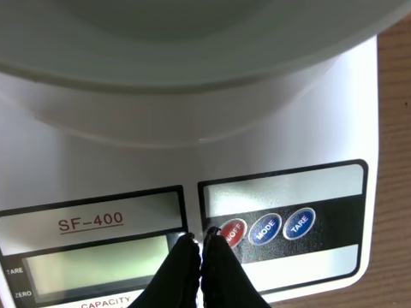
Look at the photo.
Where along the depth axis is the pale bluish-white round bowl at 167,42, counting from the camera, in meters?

0.086 m.

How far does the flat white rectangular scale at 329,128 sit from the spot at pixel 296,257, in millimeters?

55 mm.

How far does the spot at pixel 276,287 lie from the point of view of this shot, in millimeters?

120 mm.

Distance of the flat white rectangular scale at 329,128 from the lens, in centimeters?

10.6 cm.

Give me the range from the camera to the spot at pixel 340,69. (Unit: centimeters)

10.2 cm.

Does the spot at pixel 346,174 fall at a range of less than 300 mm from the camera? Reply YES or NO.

YES.

